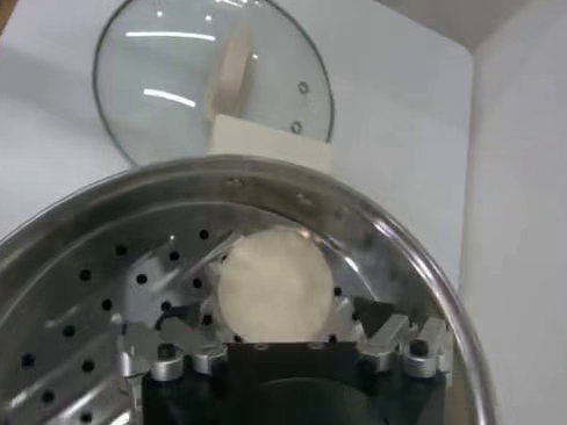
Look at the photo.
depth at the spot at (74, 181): 36.7 centimetres
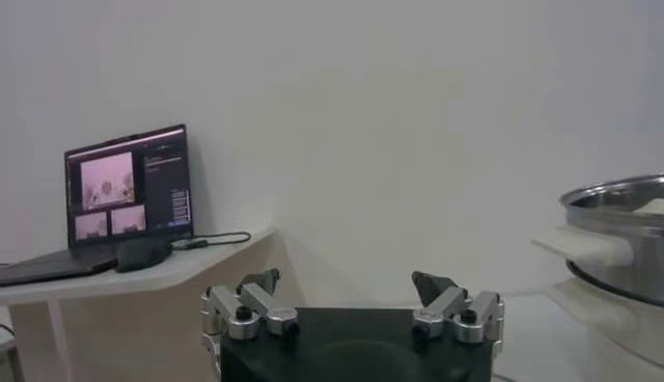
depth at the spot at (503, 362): 47.7 centimetres
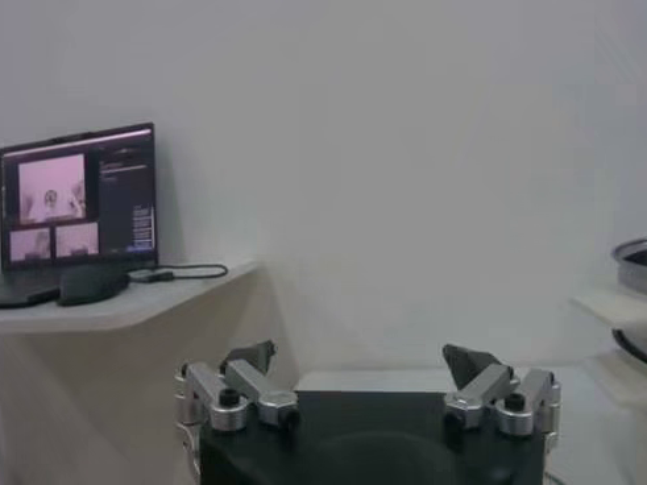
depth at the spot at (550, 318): 68.0 centimetres
